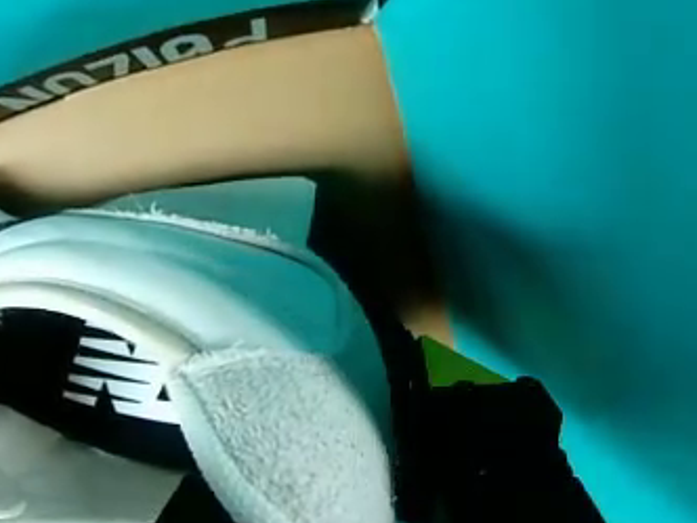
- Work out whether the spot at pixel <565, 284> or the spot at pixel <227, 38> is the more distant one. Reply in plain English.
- The spot at pixel <227, 38> lies farther out.
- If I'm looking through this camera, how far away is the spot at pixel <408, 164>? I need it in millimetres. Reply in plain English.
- Roughly 173 millimetres from the viewpoint.
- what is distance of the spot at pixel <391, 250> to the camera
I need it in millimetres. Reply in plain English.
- 177 millimetres, roughly.
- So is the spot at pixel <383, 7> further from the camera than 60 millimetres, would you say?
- yes
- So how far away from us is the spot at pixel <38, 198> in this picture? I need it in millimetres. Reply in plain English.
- Roughly 157 millimetres from the viewpoint.
